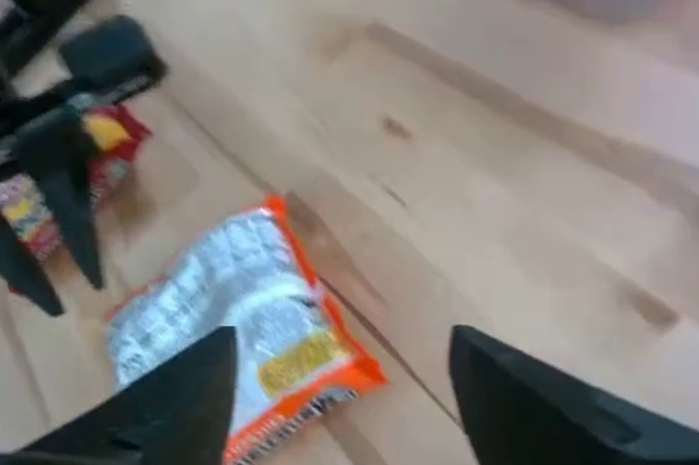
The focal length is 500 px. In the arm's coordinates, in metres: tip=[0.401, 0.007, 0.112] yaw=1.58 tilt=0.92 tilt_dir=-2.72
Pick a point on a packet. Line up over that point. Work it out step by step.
Packet: at (242, 281)
Going straight down, the gripper lands at: (465, 425)
Gap right in the picture ≈ -0.078 m
Gap up in the picture ≈ 0.060 m
Picture right, in the arm's axes = (cos(yaw), sin(yaw)) = (cos(1.58), sin(1.58)) = (-0.009, 1.000)
Picture up, in the arm's axes = (-sin(yaw), cos(yaw)) = (-1.000, -0.009)
Move = gap right * picture right + gap up * picture up = -0.078 * (-0.009, 1.000) + 0.060 * (-1.000, -0.009) = (-0.059, -0.079) m
Goal = tip + move = (0.401, 0.007) + (-0.059, -0.079) = (0.342, -0.072) m
Distance to move = sqrt((-0.059)^2 + (-0.079)^2) = 0.099 m
Lined up before moving (within 0.02 m)? 0.099 >= 0.02, so no
